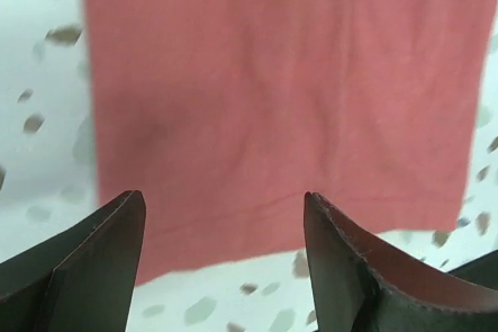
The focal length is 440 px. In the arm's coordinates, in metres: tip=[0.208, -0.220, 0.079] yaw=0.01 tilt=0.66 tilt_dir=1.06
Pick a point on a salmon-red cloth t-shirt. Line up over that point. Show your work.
Salmon-red cloth t-shirt: at (290, 6)
Where the gripper would land: (175, 141)
Offset right in the picture: about 0.059 m
Offset up in the picture: about 0.062 m
Picture right, in the arm's axes = (cos(yaw), sin(yaw)) = (cos(0.01), sin(0.01)) = (1.000, 0.010)
Picture up, in the arm's axes = (-sin(yaw), cos(yaw)) = (-0.010, 1.000)
Move = offset right * picture right + offset up * picture up = 0.059 * (1.000, 0.010) + 0.062 * (-0.010, 1.000) = (0.058, 0.063) m
Target = tip + move = (0.208, -0.220) + (0.058, 0.063) = (0.266, -0.157) m
Length of the move = sqrt(0.058^2 + 0.063^2) = 0.086 m
Lined up before moving (within 0.02 m)? 0.086 >= 0.02, so no
